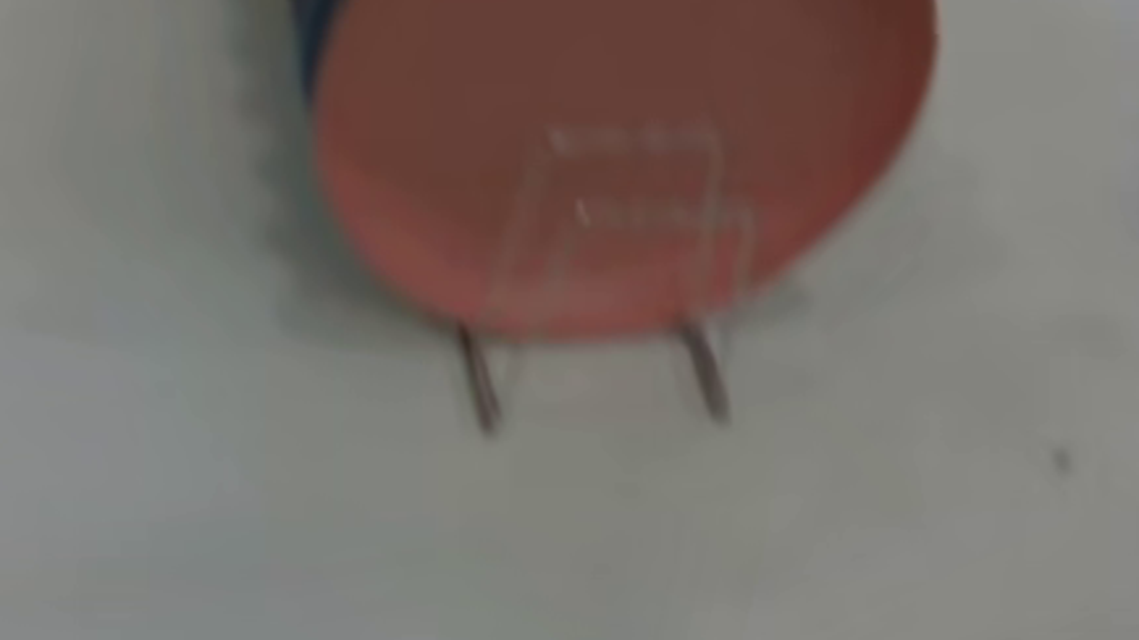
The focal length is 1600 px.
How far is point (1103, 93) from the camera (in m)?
0.69
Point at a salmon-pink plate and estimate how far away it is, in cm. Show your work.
Location: (610, 87)
Edge pixels: (316, 102), (919, 102)
Span in pixels = 919 - 316 = 603 px
Real span ~ 19.5 cm
Depth = focal length * real span / span in pixels = 1600 * 19.5 / 603 = 51.7 cm
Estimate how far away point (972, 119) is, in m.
0.67
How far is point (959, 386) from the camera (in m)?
0.59
